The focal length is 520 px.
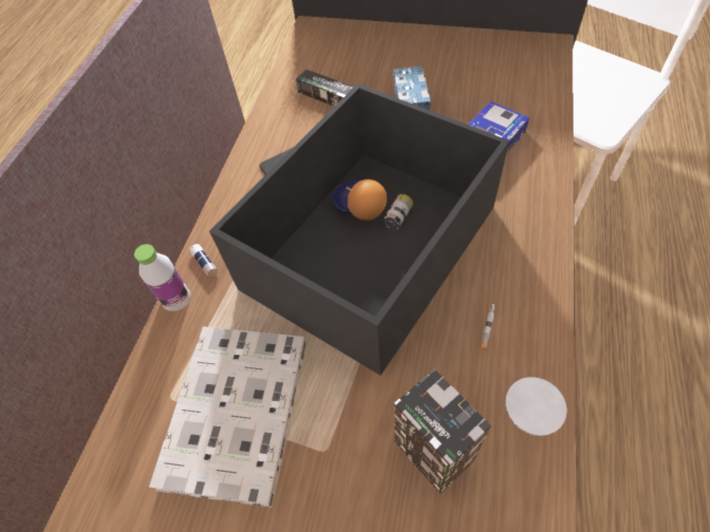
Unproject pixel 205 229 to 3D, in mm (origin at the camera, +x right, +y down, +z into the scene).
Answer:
(-288, -70, 1009)

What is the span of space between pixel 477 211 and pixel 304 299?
1.098ft

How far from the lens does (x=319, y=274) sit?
0.929 metres

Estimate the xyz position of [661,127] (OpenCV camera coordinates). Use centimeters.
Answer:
(127.6, -57.8, 215.9)

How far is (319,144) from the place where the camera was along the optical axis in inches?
36.28

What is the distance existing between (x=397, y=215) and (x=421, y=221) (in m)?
0.055

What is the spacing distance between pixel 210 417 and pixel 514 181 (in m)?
0.703

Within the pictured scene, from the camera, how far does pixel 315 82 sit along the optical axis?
1.176 metres

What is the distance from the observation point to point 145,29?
3.935ft

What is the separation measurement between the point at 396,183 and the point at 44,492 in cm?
97.5

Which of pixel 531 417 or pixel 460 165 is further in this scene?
pixel 460 165

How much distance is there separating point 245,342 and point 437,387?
34.4cm

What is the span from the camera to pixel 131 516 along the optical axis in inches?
28.70

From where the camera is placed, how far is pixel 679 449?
4.772 feet

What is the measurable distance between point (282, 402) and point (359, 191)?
378 millimetres

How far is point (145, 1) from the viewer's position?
1.185 metres

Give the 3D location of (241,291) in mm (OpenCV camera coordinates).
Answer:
(-200, 46, 922)

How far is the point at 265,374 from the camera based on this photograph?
2.632 feet

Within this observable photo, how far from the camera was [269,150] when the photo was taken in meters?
1.119
